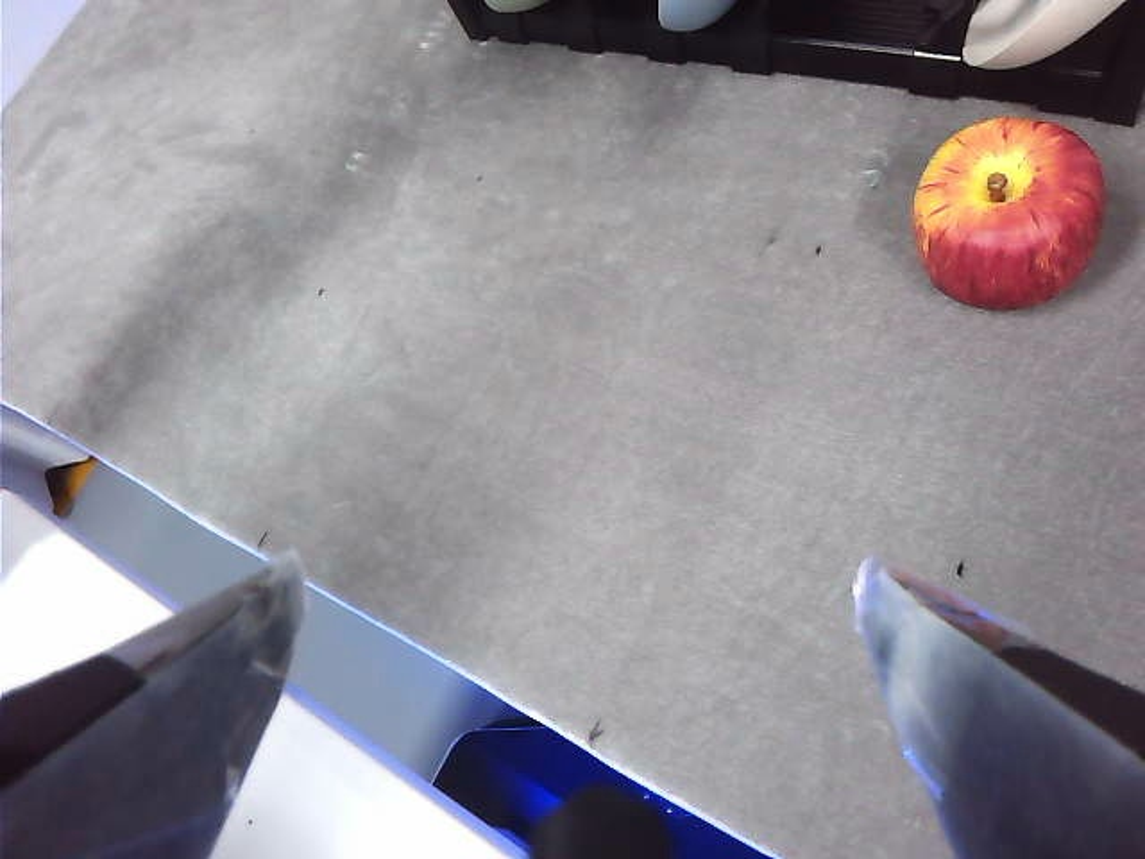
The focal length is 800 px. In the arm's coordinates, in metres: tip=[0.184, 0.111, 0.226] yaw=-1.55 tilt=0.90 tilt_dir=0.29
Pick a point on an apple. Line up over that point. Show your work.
Apple: pixel (1006, 210)
Spot straight below the gripper: (754, 742)
Offset right in the picture ≈ 0.119 m
Offset up in the picture ≈ 0.177 m
Picture right, in the arm's axes = (cos(yaw), sin(yaw)) = (cos(-1.55), sin(-1.55)) = (0.021, -1.000)
Picture up, in the arm's axes = (-sin(yaw), cos(yaw)) = (1.000, 0.021)
Move = offset right × picture right + offset up × picture up = 0.119 × (0.021, -1.000) + 0.177 × (1.000, 0.021) = (0.179, -0.115) m
Target = tip + move = (0.184, 0.111) + (0.179, -0.115) = (0.363, -0.004) m
Length of the move = √(0.179² + (-0.115)²) = 0.213 m
Already lined up (within 0.02 m)? 0.213 ≥ 0.02, so no
